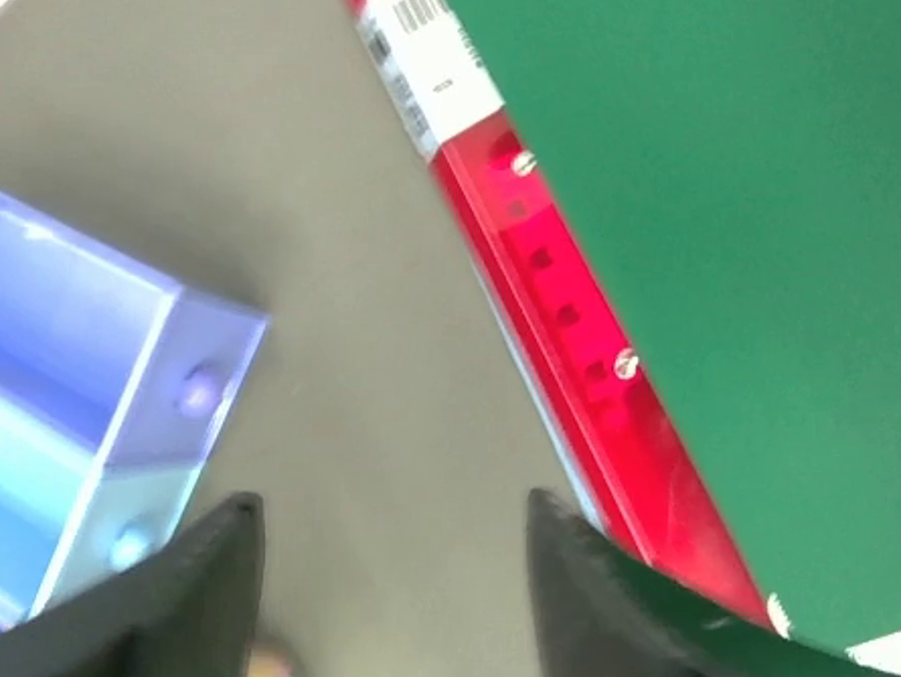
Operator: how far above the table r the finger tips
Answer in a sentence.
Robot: To bring its tips level with the table, the hand must descend 18.2 cm.
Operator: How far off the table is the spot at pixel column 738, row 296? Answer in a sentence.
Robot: Measured up from the table, the spot at pixel column 738, row 296 is at 2.3 cm.
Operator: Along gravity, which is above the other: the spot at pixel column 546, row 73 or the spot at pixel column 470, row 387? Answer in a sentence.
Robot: Of the spot at pixel column 546, row 73 and the spot at pixel column 470, row 387, the spot at pixel column 546, row 73 is higher.
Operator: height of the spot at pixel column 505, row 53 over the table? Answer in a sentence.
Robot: Relative to the table, the height of the spot at pixel column 505, row 53 is 2.3 cm.
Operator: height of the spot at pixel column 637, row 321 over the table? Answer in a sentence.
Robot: The spot at pixel column 637, row 321 is 1.6 cm above the table.
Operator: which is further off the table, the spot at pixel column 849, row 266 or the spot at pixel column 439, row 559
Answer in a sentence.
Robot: Of the spot at pixel column 849, row 266 and the spot at pixel column 439, row 559, the spot at pixel column 849, row 266 is higher.
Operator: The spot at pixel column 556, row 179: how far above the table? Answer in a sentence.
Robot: The spot at pixel column 556, row 179 is 1.9 cm above the table.
